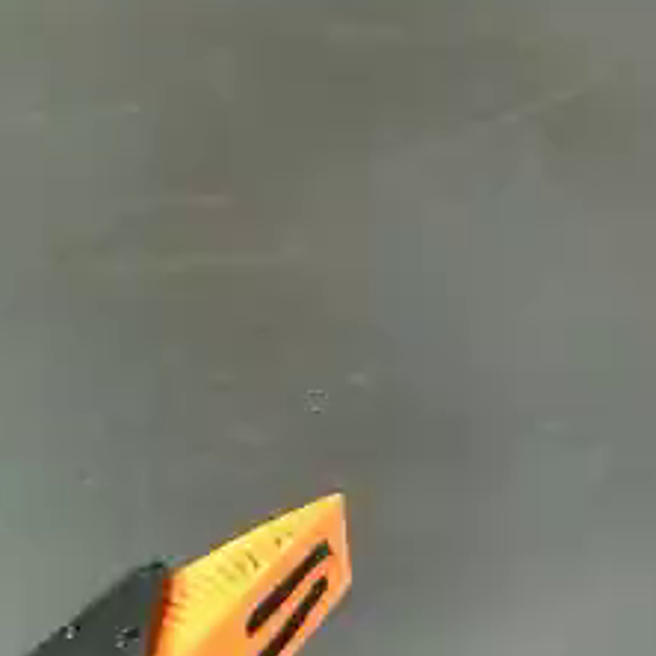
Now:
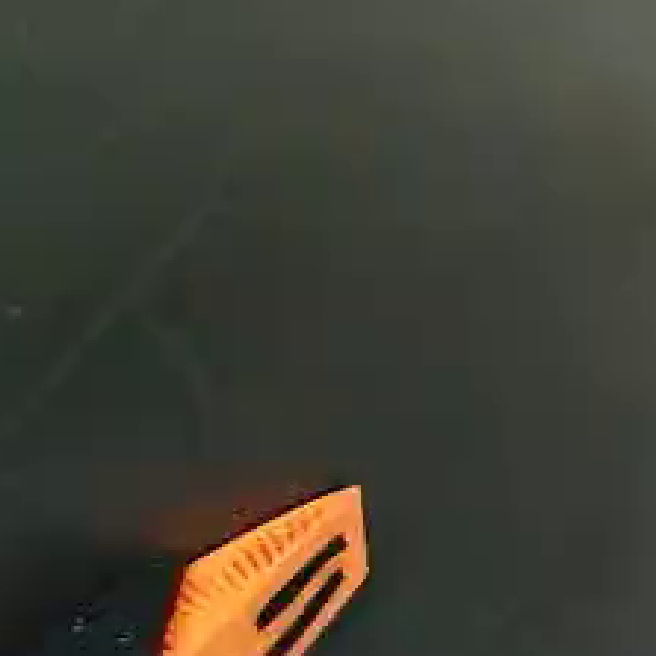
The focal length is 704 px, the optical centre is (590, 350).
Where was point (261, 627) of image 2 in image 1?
on the gripper
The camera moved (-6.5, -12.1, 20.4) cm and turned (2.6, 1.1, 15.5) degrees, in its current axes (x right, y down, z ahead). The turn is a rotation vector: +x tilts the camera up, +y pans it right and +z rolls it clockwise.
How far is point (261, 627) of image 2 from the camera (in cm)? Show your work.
Same point in image 1: it moves with the camera, so can't triangulate
Depth by eye ≈ 14.5 cm
